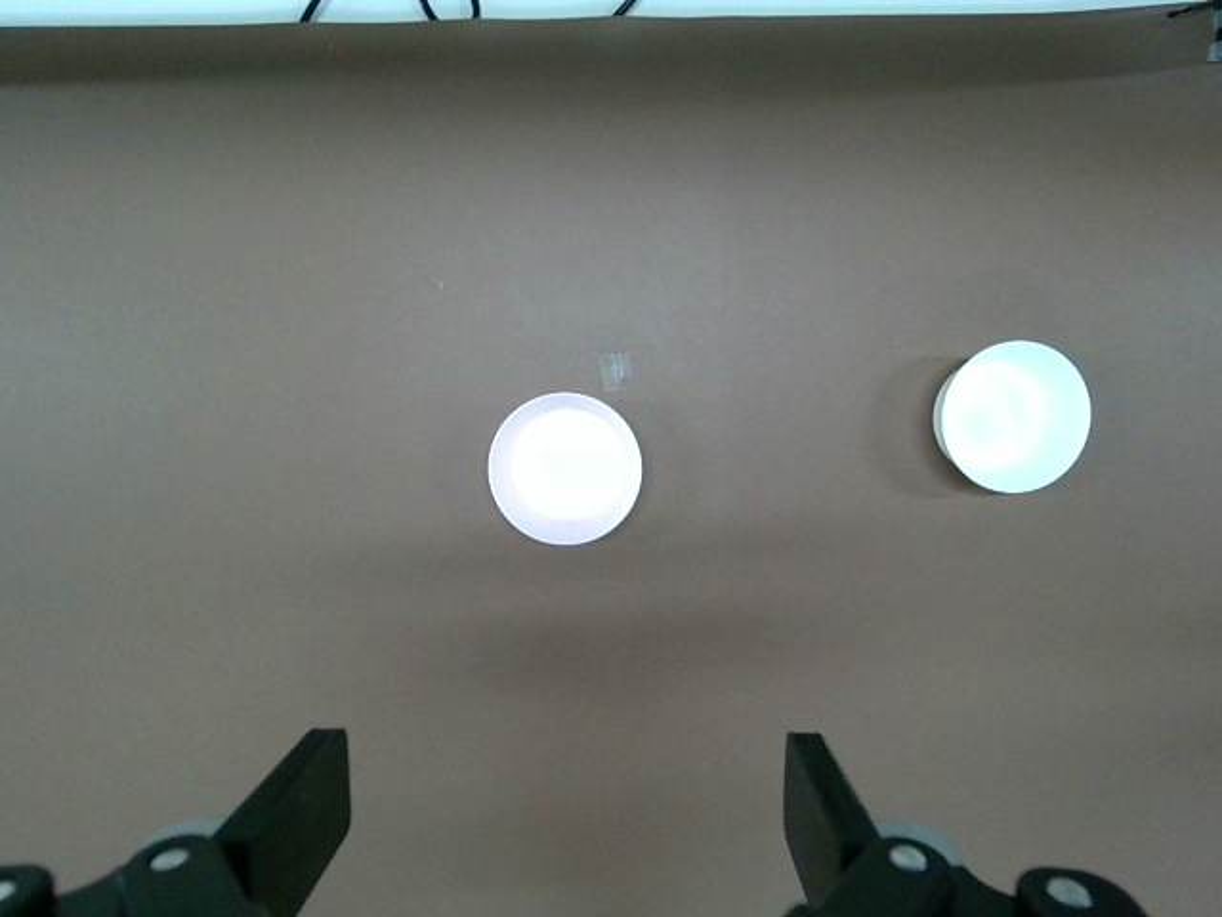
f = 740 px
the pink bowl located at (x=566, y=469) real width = 12.5 cm
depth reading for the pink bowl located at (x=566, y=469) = 62.1 cm
